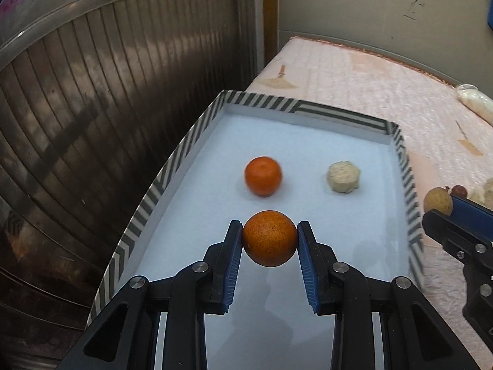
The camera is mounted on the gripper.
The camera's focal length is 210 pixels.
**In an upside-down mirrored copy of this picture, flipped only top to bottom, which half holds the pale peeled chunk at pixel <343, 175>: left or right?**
right

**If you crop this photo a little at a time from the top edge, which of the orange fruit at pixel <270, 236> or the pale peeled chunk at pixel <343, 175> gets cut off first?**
the pale peeled chunk

